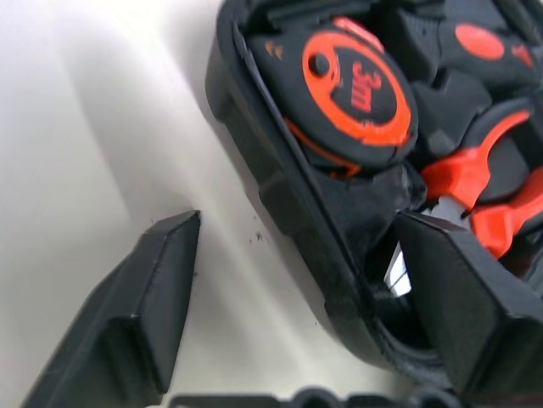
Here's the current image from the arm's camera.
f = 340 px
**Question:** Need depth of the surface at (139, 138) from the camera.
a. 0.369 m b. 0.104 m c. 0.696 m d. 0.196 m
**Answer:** b.

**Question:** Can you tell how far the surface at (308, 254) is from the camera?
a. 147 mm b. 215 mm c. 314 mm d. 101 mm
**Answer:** d.

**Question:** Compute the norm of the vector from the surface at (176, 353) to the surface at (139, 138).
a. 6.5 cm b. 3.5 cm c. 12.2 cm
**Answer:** a.

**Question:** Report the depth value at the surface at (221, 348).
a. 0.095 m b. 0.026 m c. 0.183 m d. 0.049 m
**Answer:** a.

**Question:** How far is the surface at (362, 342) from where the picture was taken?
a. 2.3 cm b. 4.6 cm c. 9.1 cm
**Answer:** c.

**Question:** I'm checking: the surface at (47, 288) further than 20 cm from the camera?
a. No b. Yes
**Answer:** a.

